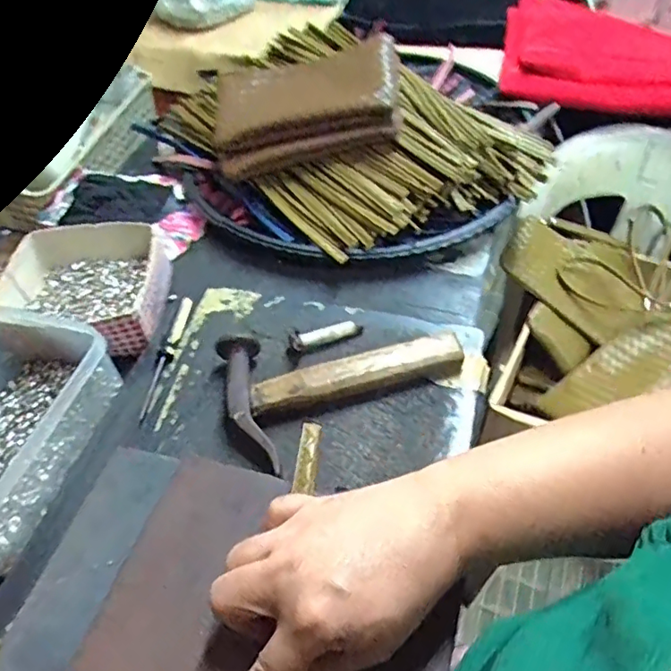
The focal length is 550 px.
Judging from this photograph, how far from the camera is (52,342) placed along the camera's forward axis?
1.612 ft

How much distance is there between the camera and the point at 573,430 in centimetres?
27.9

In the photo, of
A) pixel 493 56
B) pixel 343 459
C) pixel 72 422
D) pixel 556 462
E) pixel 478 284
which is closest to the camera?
pixel 556 462

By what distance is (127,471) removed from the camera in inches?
14.14

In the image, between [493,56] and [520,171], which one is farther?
[493,56]

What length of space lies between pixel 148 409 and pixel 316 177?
309 mm

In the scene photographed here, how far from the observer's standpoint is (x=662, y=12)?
1219 mm

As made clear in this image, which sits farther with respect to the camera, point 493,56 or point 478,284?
point 493,56

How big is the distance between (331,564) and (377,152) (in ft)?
1.544

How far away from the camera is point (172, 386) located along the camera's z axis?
0.482m

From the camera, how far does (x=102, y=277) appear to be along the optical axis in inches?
22.98

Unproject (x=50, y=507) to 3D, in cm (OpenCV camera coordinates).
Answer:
(-22.2, 13.4, 42.8)

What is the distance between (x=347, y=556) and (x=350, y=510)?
2.3 cm

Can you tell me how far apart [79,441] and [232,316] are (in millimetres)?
172

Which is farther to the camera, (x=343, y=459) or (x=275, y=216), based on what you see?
(x=275, y=216)

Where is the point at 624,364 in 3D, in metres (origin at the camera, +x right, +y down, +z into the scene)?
(0.356, 0.036, 0.679)

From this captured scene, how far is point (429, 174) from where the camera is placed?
57.6cm

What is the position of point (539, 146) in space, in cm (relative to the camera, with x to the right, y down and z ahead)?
(22.9, -21.3, 61.9)

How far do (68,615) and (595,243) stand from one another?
73.7cm

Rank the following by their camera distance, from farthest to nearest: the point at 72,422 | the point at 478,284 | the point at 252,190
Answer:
the point at 252,190 > the point at 478,284 > the point at 72,422

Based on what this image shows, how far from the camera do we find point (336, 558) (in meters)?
0.240

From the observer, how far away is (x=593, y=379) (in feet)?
2.229

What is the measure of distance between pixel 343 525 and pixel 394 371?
0.692 ft
